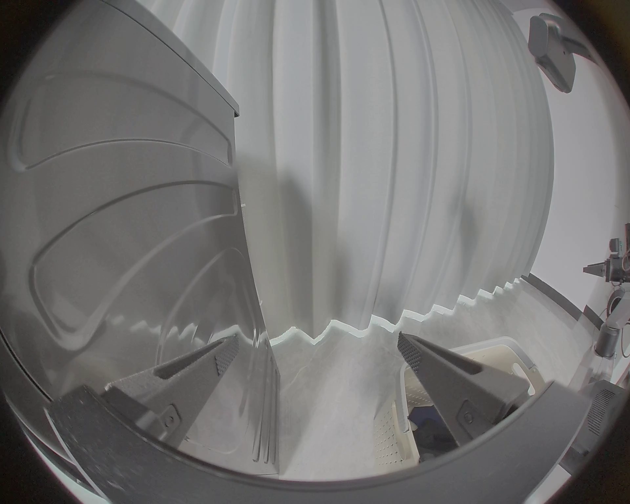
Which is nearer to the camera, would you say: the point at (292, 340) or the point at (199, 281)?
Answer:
the point at (199, 281)
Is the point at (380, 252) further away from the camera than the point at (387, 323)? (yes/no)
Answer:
no
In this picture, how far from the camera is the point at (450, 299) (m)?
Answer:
0.778 m
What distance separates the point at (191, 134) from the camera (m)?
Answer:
0.133 m
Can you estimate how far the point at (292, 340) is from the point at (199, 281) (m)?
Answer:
0.681 m
